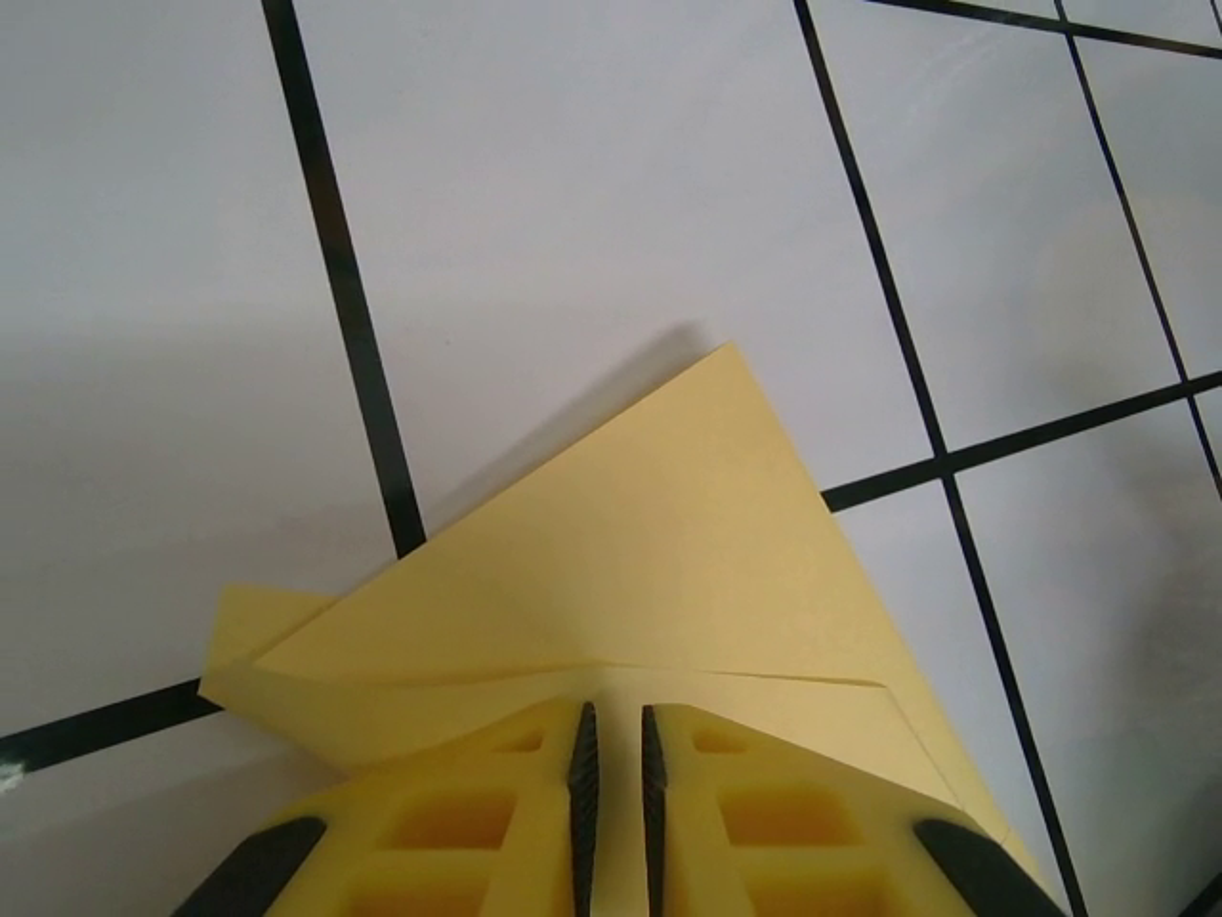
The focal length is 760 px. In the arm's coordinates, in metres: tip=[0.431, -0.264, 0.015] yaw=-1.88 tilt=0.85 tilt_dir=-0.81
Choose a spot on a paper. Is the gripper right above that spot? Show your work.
Paper: pixel (669, 564)
Spot straight below the gripper: (598, 734)
Offset right in the picture ≈ 0.012 m
Offset up in the picture ≈ 0.023 m
Picture right, in the arm's axes = (cos(yaw), sin(yaw)) = (cos(-1.88), sin(-1.88)) = (-0.304, -0.953)
Picture up, in the arm's axes = (-sin(yaw), cos(yaw)) = (0.953, -0.304)
Move = offset right × picture right + offset up × picture up = 0.012 × (-0.304, -0.953) + 0.023 × (0.953, -0.304) = (0.018, -0.018) m
New position = tip + move = (0.431, -0.264) + (0.018, -0.018) = (0.449, -0.282) m
Distance to move = √(0.018² + (-0.018)²) = 0.025 m
Lined up (within 0.02 m)? 0.025 ≥ 0.02, so no
